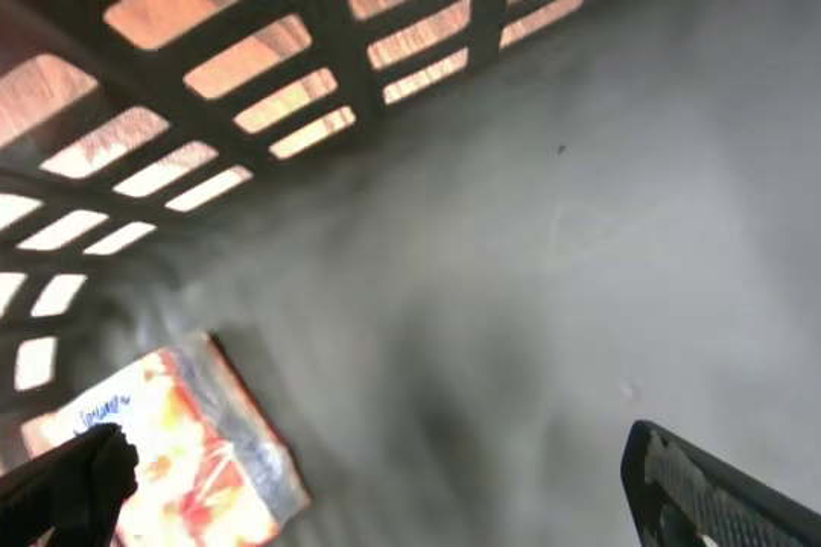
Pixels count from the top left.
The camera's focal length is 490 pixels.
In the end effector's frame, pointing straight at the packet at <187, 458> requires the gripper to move down.
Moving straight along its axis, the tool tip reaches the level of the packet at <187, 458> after 4cm.
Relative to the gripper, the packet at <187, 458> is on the left.
